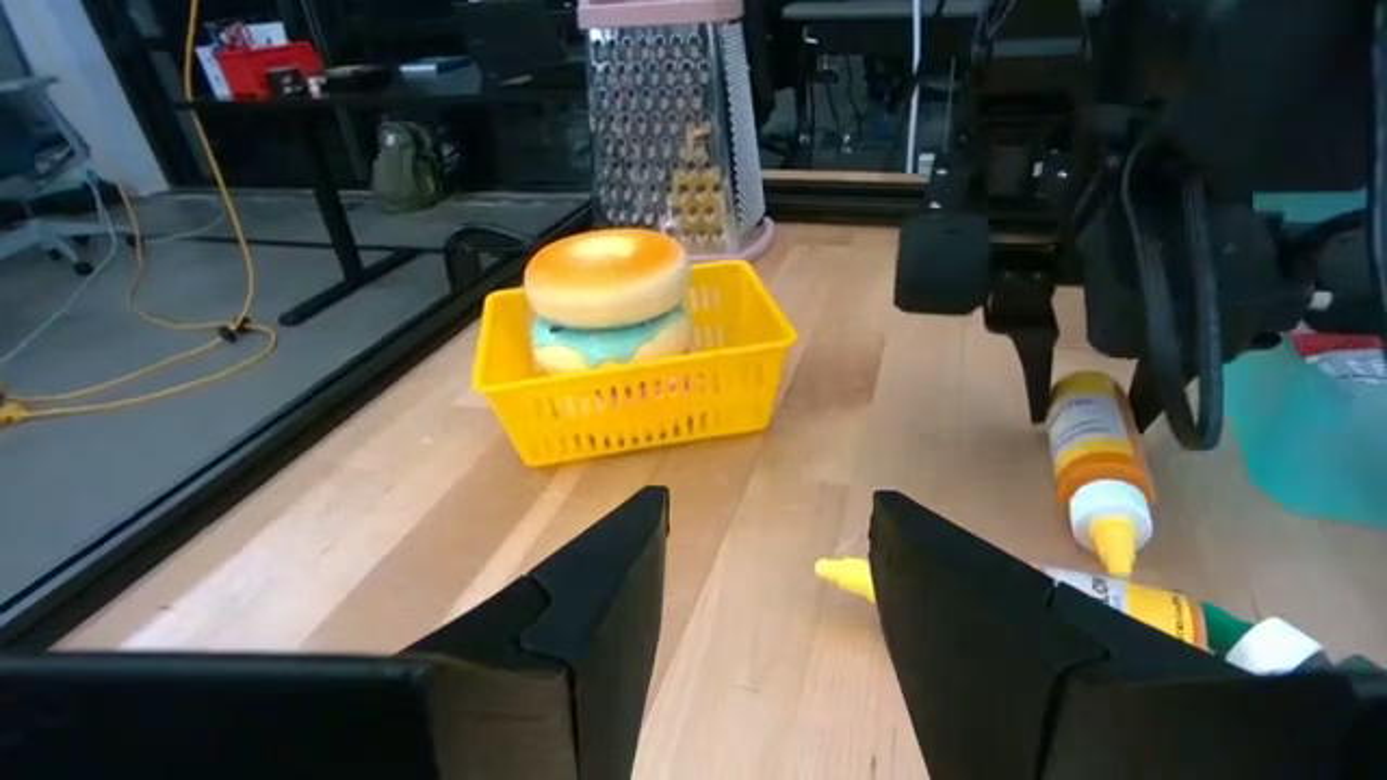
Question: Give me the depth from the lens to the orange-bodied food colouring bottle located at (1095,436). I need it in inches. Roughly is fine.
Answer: Roughly 11 inches.

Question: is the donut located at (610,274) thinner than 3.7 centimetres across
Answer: no

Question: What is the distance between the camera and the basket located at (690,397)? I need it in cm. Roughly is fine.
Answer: That's 34 centimetres.

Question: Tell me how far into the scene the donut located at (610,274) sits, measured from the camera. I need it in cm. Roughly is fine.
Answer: About 33 centimetres.

